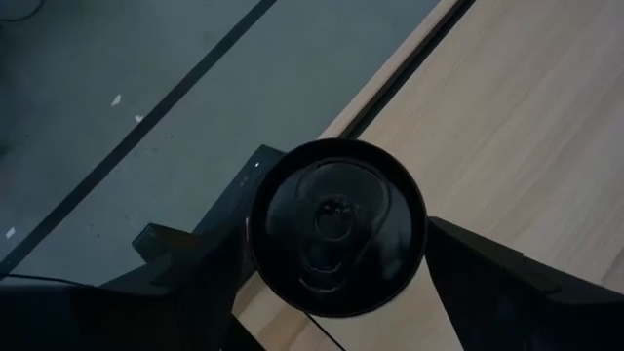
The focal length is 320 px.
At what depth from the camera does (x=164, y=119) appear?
1425 mm

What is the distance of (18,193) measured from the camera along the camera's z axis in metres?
1.409

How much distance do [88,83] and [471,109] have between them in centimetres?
185.6

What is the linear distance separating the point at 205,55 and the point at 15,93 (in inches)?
40.56

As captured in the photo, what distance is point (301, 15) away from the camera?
153.0cm

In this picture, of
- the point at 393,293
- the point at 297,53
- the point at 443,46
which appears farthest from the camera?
the point at 297,53

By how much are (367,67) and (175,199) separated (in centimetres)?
98.2

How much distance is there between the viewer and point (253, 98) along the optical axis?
139.4 cm

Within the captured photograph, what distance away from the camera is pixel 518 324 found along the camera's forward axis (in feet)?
0.217

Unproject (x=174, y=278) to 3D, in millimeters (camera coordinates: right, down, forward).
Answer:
(-28, 20, 62)

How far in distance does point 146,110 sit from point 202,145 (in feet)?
1.170

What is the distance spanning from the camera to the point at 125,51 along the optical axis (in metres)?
1.592

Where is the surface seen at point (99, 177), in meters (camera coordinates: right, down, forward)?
(-0.945, -0.005, 1.376)

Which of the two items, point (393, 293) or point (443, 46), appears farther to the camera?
point (443, 46)

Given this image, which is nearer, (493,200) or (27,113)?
(493,200)

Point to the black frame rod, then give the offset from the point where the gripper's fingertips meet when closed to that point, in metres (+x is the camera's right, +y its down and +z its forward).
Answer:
[409,72], offset (0.078, -0.117, 0.181)

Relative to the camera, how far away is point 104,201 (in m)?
1.337

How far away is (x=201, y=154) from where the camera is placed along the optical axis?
133.8 centimetres
